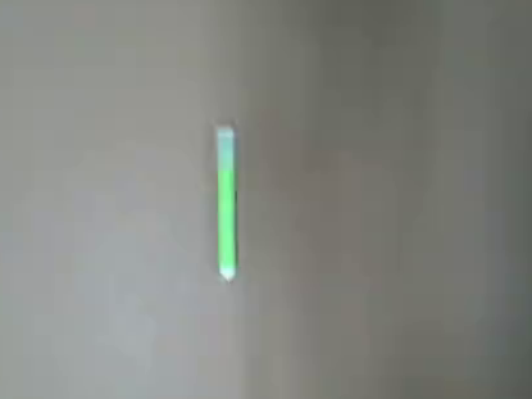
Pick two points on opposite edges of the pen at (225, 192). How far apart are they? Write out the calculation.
Real size ≈ 13.8 cm
Edges: (225, 126), (227, 280)
Apparent size = √((227 - 225)² + (280 - 126)²) = 154 px
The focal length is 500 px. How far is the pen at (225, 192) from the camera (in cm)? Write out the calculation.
Distance = focal length · real size / apparent size = 500 · 13.8 / 154 = 44.8 cm
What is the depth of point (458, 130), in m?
0.44
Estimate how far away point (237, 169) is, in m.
0.44
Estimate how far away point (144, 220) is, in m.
0.45
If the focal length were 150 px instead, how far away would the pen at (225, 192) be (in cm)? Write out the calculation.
Distance = focal length · real size / apparent size = 150 · 13.8 / 154 = 13.4 cm
